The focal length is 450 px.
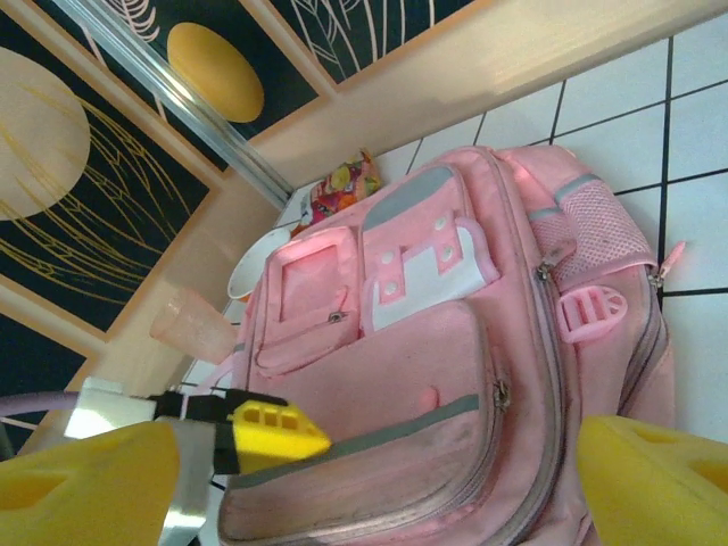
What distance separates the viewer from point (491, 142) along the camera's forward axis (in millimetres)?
514

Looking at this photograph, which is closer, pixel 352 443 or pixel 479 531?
pixel 479 531

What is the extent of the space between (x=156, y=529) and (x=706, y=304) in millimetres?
300

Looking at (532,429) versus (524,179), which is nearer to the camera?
(532,429)

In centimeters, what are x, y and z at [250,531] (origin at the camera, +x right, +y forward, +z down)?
(-7.2, 28.5, 16.2)

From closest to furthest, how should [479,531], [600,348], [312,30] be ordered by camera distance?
[479,531], [600,348], [312,30]

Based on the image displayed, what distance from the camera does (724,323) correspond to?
249mm

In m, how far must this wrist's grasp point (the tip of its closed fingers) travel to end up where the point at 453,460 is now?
0.155

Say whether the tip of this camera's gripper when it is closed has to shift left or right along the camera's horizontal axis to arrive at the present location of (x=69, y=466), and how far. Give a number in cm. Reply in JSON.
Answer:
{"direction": "left", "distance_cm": 5.0}

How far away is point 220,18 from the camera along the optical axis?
645 mm

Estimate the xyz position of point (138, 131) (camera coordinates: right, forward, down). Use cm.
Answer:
(-37.6, 74.4, -24.4)

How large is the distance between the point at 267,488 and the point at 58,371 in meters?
0.496

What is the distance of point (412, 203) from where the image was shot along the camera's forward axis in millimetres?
420

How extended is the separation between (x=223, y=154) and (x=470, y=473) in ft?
2.520

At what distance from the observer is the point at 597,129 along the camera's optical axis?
413 mm

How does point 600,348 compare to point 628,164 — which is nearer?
point 600,348

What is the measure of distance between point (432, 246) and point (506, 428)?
0.170 m

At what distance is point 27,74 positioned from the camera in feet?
2.110

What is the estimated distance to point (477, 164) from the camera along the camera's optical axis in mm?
393

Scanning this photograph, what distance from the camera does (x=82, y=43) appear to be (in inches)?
27.38

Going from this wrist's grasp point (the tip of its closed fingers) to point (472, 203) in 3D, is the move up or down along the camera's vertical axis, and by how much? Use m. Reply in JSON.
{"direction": "up", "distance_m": 0.096}

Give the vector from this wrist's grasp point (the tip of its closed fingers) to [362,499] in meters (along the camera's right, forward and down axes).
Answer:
(-0.003, 0.154, 0.089)

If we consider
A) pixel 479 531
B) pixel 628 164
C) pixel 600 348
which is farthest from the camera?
pixel 628 164

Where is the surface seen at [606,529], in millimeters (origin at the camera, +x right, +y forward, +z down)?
(45, 83, 47)

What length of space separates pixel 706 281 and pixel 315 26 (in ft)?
1.797

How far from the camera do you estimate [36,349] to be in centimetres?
61.5

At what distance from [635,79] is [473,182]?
196 millimetres
